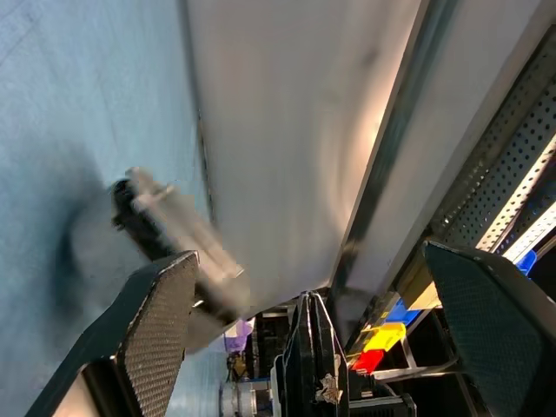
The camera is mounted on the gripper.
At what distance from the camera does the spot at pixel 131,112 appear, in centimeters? 22.7 centimeters
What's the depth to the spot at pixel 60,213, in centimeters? 13.4 centimeters
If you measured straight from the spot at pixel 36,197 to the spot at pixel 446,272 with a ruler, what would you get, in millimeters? 139 millimeters
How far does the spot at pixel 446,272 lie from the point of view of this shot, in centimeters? 9.6 centimeters
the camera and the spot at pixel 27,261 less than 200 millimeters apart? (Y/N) Y
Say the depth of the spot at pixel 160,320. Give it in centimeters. 7.7 centimeters
